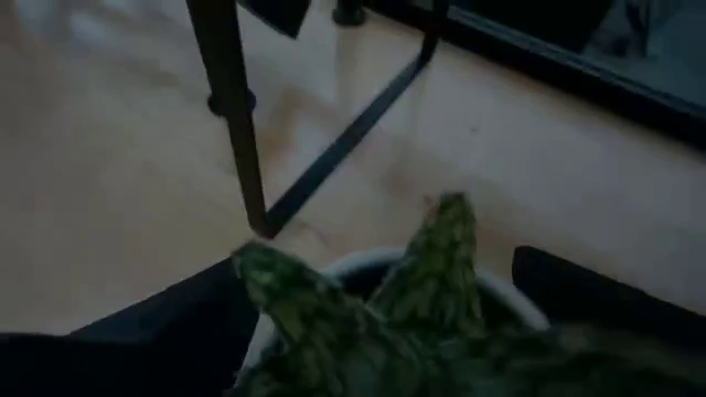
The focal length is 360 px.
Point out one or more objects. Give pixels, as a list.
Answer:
- small plant [375, 298]
- white pot [364, 263]

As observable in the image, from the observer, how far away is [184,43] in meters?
0.278

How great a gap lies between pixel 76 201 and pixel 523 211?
0.791 feet

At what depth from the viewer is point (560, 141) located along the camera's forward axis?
0.805 ft

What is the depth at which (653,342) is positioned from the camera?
0.200 ft

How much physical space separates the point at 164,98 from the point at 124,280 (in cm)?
13.1

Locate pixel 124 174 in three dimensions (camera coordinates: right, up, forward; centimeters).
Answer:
(-12.6, 1.4, 19.5)

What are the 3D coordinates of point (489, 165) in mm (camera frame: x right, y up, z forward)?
(85, 21, 226)

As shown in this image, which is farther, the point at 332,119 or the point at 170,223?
the point at 332,119

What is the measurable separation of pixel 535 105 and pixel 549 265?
8.59 inches

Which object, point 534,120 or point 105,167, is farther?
point 534,120

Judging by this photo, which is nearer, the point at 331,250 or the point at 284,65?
the point at 331,250

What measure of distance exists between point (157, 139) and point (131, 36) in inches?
4.92

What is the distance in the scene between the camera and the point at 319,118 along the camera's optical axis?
239 millimetres

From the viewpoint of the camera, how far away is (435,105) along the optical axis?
260 millimetres

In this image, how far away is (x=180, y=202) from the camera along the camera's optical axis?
187 mm

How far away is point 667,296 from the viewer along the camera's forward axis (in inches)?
7.07

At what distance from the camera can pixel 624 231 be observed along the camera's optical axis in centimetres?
20.4
